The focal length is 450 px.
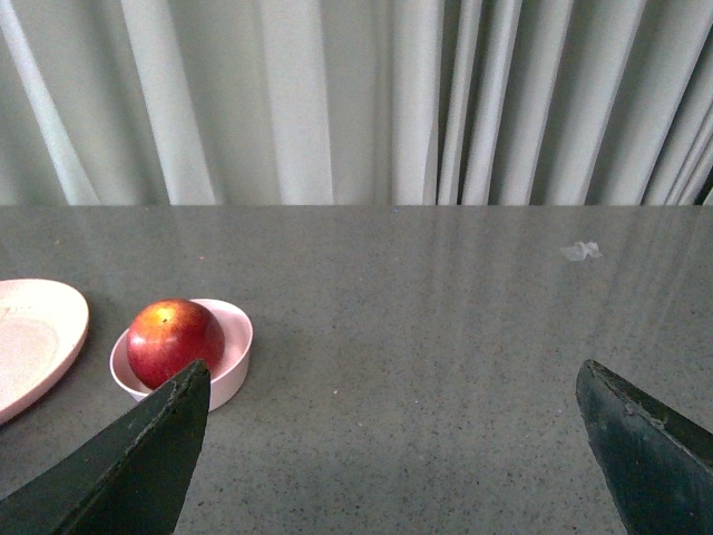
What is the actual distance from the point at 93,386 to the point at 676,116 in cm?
79.4

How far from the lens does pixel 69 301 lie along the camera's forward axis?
47.5cm

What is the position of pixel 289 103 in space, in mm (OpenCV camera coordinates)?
(-96, -241, 627)

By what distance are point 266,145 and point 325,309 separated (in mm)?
326

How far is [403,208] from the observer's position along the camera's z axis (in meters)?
0.707

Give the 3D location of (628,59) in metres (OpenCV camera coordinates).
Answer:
(0.361, -0.283, 0.583)

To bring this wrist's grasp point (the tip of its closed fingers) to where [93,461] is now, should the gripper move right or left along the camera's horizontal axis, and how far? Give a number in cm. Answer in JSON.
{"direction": "left", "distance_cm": 4.9}

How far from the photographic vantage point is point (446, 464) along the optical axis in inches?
13.23

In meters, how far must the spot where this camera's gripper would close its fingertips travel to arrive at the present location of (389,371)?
0.323

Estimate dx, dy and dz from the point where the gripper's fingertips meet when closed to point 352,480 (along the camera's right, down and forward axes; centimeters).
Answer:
(-1.1, 13.1, 22.5)

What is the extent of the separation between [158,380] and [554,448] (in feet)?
1.040

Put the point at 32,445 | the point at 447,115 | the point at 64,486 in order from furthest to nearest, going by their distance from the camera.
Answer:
the point at 447,115
the point at 32,445
the point at 64,486

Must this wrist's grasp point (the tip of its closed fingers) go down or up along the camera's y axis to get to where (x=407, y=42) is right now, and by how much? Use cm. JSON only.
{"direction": "up", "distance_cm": 32.2}

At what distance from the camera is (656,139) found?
62.9cm

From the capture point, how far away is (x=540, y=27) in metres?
0.561

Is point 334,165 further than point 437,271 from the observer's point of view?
Yes

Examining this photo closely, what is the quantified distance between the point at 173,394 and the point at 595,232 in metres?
0.678

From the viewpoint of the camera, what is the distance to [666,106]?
0.600 m

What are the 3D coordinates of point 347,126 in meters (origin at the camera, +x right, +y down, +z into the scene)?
(-0.015, -0.214, 0.648)

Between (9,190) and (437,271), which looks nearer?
(437,271)

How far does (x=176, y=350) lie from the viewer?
1.142ft

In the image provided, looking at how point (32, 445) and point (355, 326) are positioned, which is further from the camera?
point (355, 326)

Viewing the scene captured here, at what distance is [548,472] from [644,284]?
1.031 ft

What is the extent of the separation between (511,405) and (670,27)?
1.739ft

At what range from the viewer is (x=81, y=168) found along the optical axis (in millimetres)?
692

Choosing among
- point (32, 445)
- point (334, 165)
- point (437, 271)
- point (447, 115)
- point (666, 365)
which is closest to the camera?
point (32, 445)

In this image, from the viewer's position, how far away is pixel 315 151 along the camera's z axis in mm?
667
